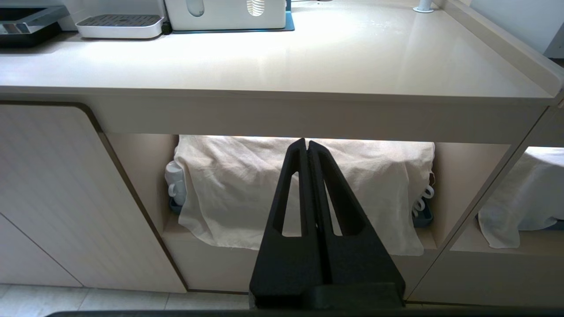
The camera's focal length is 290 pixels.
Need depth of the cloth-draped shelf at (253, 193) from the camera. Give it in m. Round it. It's about 0.83m away.
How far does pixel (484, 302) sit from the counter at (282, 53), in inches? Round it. It comes to 44in.
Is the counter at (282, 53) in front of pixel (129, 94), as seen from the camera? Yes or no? No
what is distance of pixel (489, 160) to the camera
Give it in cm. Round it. Roughly 60cm from the viewpoint.
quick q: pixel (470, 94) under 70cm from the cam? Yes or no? Yes
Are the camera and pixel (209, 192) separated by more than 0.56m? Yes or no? Yes
